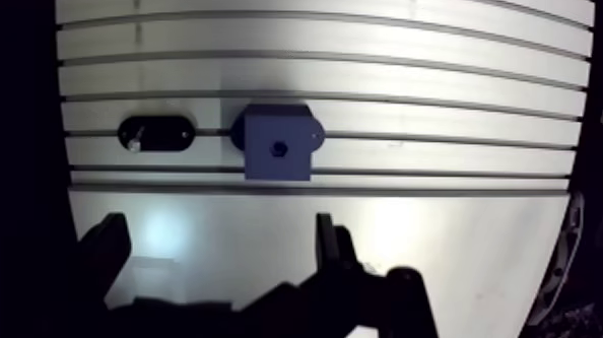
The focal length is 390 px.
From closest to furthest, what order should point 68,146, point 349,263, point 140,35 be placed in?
point 349,263 < point 140,35 < point 68,146

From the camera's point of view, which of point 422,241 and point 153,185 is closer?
point 153,185

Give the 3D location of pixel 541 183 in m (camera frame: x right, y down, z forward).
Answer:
(0.394, 0.021, 0.550)

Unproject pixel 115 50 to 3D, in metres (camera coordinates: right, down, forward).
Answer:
(-0.237, -0.154, 0.440)

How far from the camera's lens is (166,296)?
0.55 m

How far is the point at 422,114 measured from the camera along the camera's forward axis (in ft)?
1.64

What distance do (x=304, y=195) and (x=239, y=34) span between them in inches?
8.85

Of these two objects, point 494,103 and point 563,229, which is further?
point 563,229

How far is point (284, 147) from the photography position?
43.6cm

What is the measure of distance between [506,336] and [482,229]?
284mm

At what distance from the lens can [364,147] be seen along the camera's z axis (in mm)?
509

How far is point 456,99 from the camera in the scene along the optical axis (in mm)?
494

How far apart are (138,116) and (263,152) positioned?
17.8cm

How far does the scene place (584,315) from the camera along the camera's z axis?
1.83m

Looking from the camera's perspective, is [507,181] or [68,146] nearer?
[68,146]

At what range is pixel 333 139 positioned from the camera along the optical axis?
0.50m

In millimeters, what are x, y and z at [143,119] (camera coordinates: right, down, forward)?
(-200, -64, 464)

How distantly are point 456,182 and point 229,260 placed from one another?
34.6cm

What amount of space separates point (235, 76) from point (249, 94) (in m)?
0.03

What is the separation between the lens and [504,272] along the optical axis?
23.10 inches

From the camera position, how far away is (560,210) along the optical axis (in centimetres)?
55.5

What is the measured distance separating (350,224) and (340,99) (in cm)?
17.2

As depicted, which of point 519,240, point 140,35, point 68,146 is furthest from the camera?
point 519,240
